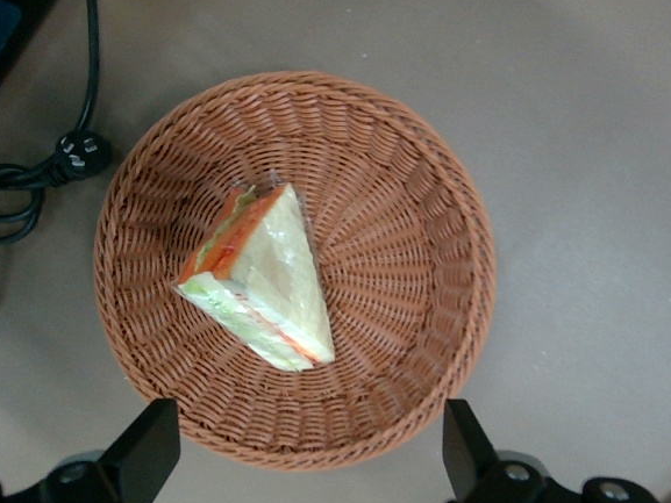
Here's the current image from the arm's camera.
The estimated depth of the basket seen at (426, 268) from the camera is 14.1 inches.
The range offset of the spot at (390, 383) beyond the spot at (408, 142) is 2.1 inches.
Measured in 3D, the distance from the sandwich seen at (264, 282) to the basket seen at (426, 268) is 5.7 inches.
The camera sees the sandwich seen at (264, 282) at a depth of 10.6 inches.
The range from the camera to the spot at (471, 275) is 12.5 inches.
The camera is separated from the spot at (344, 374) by 14.7 inches.
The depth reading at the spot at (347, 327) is 14.4 inches.
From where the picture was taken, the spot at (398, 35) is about 13.8 inches away.
